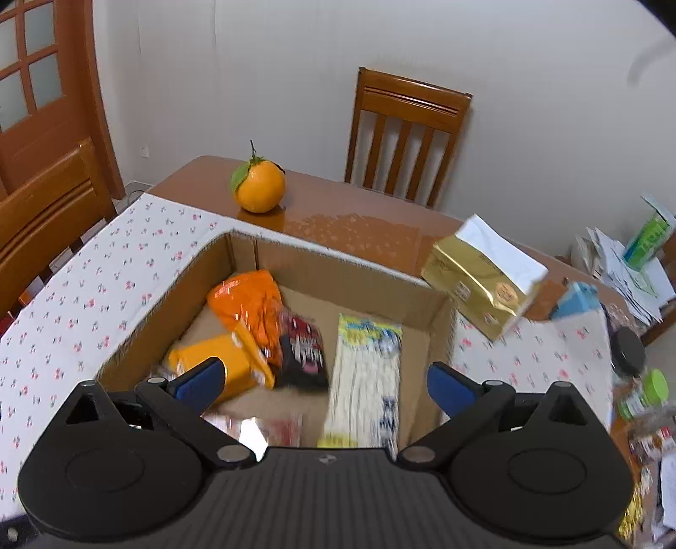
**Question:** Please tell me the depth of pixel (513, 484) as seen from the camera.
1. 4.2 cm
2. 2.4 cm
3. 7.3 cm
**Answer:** 1

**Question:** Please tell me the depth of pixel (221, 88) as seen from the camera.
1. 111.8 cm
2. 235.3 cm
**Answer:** 1

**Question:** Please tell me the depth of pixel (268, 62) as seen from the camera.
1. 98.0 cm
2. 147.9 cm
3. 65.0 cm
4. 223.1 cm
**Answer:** 1

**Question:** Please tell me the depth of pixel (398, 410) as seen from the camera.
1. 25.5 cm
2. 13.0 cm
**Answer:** 1

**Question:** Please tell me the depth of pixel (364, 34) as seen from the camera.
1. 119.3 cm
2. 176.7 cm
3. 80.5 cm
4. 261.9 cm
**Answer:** 3

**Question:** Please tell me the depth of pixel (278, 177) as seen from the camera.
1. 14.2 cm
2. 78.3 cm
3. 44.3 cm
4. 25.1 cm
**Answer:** 3

